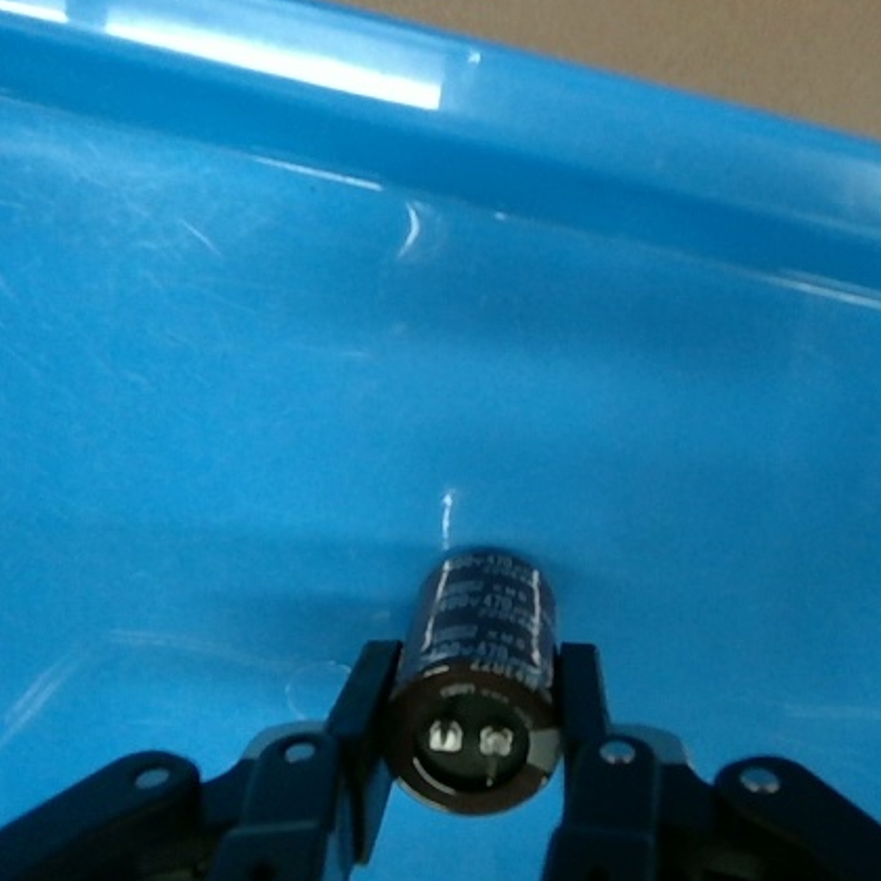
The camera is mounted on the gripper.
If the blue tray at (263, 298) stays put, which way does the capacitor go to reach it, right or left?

Left.

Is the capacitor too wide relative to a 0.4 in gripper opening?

Yes.

